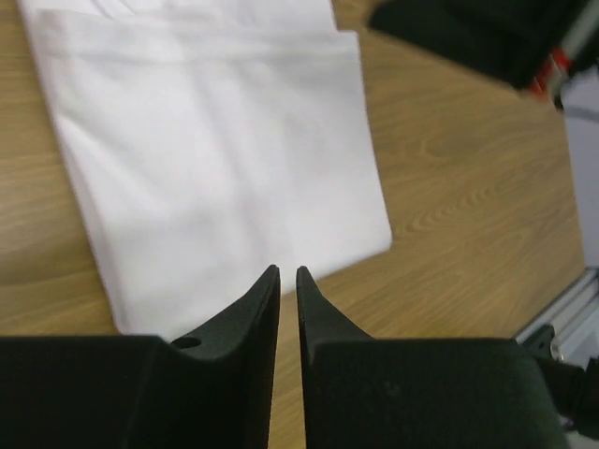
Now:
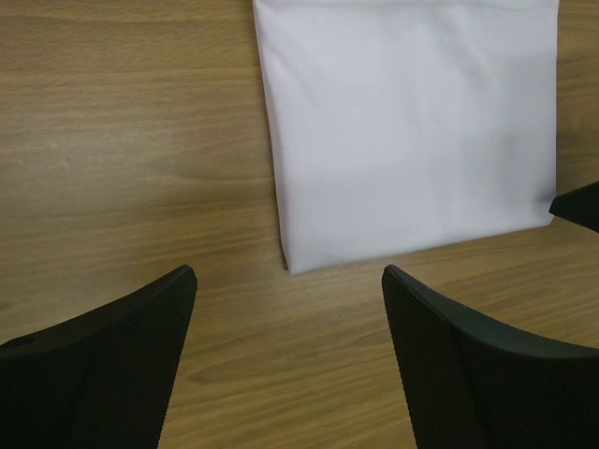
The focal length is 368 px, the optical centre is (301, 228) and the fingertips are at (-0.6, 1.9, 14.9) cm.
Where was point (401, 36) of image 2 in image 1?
[210, 92]
